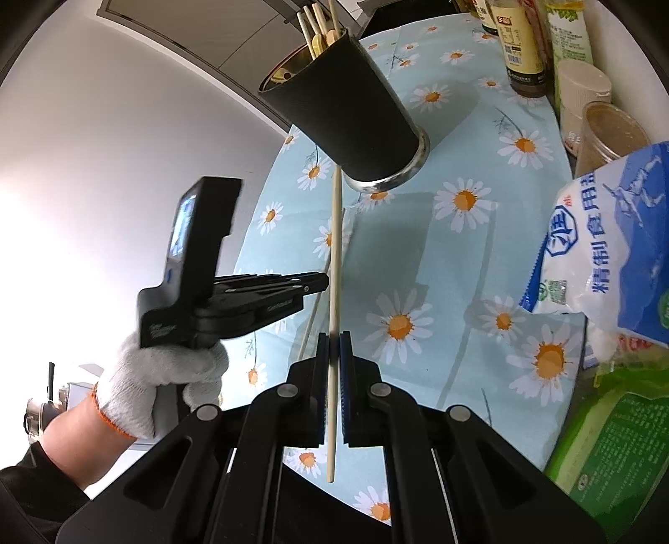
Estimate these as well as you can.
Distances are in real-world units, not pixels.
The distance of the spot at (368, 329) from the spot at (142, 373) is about 195 millimetres.
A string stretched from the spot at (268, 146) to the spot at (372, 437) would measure 1897 millimetres.
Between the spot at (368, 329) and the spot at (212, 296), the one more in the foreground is the spot at (212, 296).
